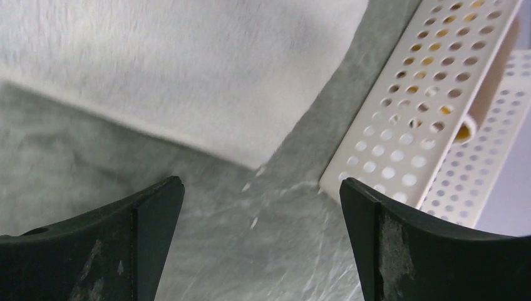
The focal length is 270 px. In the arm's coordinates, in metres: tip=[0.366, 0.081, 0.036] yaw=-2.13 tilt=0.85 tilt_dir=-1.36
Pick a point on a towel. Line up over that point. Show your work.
Towel: pixel (205, 72)
Where the gripper would land: (229, 166)
Gap right in the image ≈ -0.012 m
Gap up in the image ≈ 0.059 m
Image right, in the arm's axes = (cos(yaw), sin(yaw)) = (cos(-2.13), sin(-2.13)) = (-0.531, -0.848)
Image up, in the arm's axes = (-sin(yaw), cos(yaw)) = (0.848, -0.531)
Move = gap right · image right + gap up · image up = -0.012 · (-0.531, -0.848) + 0.059 · (0.848, -0.531) = (0.056, -0.021) m
Target = tip + move = (0.366, 0.081) + (0.056, -0.021) = (0.422, 0.060) m
Distance to move = √(0.056² + (-0.021)²) = 0.060 m
Lined up already (within 0.02 m)? 0.060 ≥ 0.02, so no
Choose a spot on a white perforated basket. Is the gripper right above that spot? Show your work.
White perforated basket: pixel (395, 145)
Where the gripper would land: (229, 166)
Gap right in the image ≈ 0.118 m
Gap up in the image ≈ 0.002 m
Image right, in the arm's axes = (cos(yaw), sin(yaw)) = (cos(-2.13), sin(-2.13)) = (-0.531, -0.848)
Image up, in the arm's axes = (-sin(yaw), cos(yaw)) = (0.848, -0.531)
Move = gap right · image right + gap up · image up = 0.118 · (-0.531, -0.848) + 0.002 · (0.848, -0.531) = (-0.061, -0.101) m
Target = tip + move = (0.366, 0.081) + (-0.061, -0.101) = (0.305, -0.020) m
Distance to move = √((-0.061)² + (-0.101)²) = 0.118 m
Lined up (within 0.02 m)? 0.118 ≥ 0.02, so no
